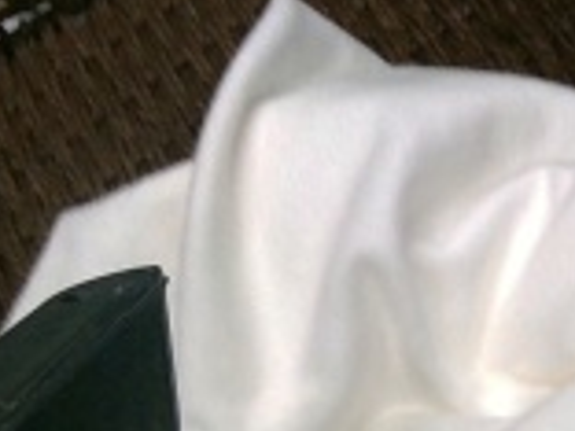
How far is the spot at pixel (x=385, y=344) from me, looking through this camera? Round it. I'd estimate 13cm.
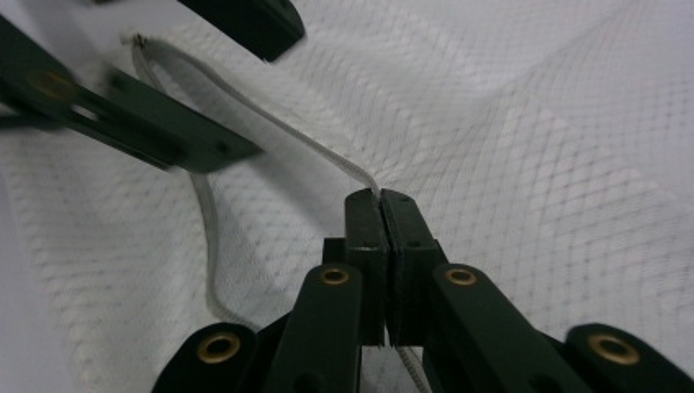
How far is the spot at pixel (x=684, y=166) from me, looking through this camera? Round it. I'd estimate 15cm.
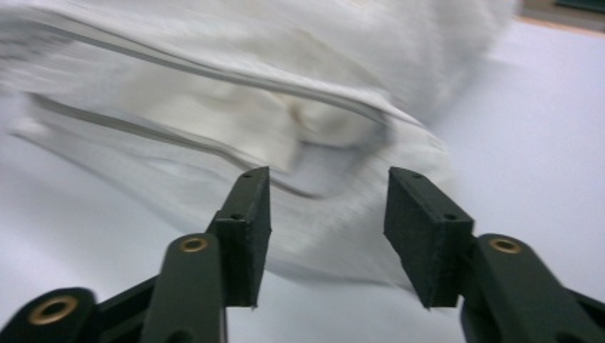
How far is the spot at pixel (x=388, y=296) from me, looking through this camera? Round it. I'd estimate 13cm.
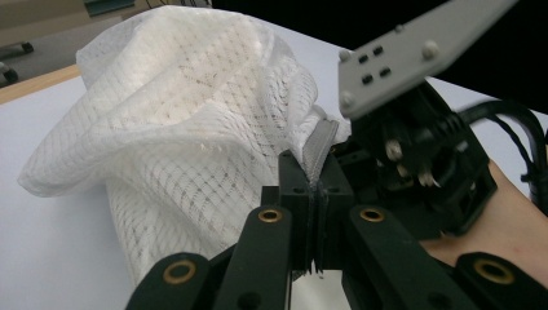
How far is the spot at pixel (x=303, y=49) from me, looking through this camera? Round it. I'd estimate 43cm.
